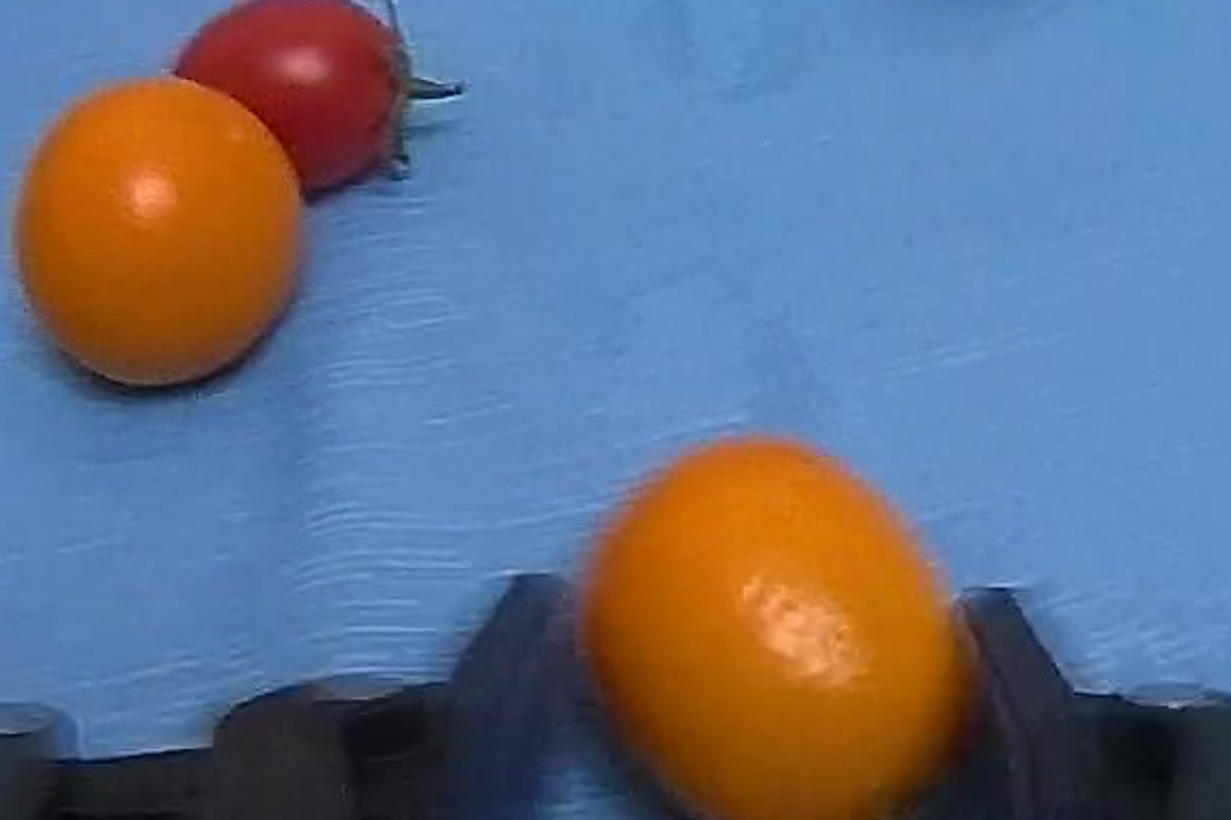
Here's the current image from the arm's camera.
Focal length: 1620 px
Is the claim 'the oval orange fruit at x=773, y=642 is nearer the camera than the round orange fruit at x=156, y=229' true?

Yes.

A bar sliding in from the left side of the image would reach which one last, the round orange fruit at x=156, y=229 or the oval orange fruit at x=773, y=642?

The oval orange fruit.

First claim: the oval orange fruit at x=773, y=642 is closer to the camera than the red tomato at x=308, y=85. Second claim: the red tomato at x=308, y=85 is closer to the camera than the oval orange fruit at x=773, y=642. Which should be accepted, the second claim or the first claim?

The first claim.

Where, right or left, would the round orange fruit at x=156, y=229 be in a top-bottom flipped copy of the picture?

Left.

